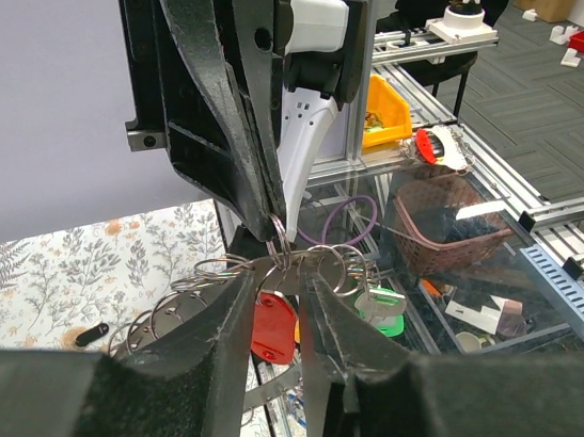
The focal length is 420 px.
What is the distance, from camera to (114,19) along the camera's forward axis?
601 mm

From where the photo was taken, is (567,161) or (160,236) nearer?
(160,236)

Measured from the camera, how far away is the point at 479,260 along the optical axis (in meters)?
0.683

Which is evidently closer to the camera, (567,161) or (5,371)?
(5,371)

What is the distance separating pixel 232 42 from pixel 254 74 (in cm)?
1.6

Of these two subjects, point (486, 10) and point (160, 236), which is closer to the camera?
point (160, 236)

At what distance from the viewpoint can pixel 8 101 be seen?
2.069 ft

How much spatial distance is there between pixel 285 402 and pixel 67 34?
23.50 inches

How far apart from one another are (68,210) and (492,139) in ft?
7.524

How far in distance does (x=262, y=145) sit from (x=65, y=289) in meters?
0.621

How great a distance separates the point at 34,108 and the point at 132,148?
1.871 feet

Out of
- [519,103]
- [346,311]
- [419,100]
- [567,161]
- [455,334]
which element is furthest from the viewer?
[519,103]

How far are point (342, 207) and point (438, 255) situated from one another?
19.2 centimetres

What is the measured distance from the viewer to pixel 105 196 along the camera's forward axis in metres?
0.793

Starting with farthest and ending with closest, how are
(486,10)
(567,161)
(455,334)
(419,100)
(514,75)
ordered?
(514,75), (567,161), (486,10), (419,100), (455,334)

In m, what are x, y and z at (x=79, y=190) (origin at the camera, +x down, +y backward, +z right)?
(-0.053, -0.767, -0.398)

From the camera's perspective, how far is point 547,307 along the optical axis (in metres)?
0.614

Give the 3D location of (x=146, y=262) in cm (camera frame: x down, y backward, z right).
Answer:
(7.5, -69.0, -24.4)

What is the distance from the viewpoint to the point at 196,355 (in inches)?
2.85

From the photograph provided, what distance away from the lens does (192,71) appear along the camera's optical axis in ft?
0.518

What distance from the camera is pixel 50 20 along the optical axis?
1.897 feet

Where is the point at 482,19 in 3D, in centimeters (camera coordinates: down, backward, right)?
(-59.1, -124.4, 56.4)

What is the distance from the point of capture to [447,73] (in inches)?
54.95
